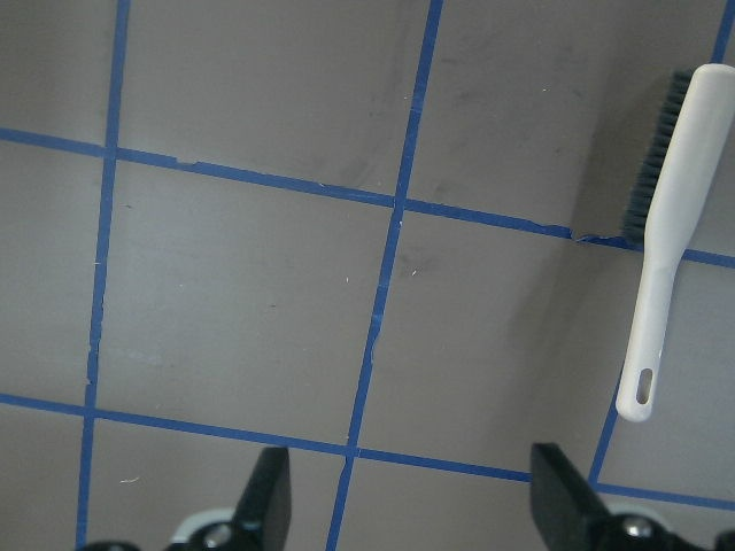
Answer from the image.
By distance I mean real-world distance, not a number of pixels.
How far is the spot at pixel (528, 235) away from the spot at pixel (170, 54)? About 33.2 centimeters.
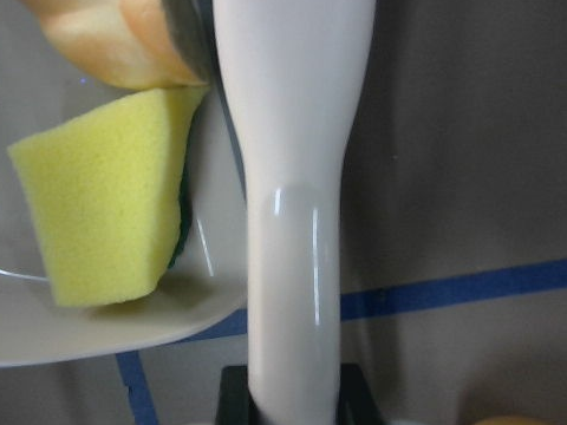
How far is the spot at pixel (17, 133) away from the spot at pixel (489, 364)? About 18.2 centimeters.
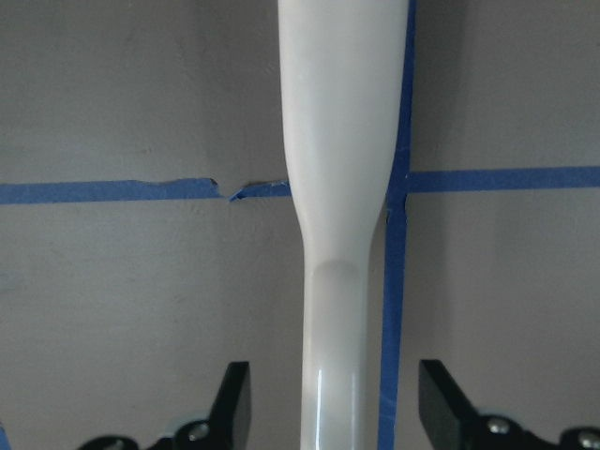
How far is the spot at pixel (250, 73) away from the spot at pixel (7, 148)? About 11.9 centimeters.
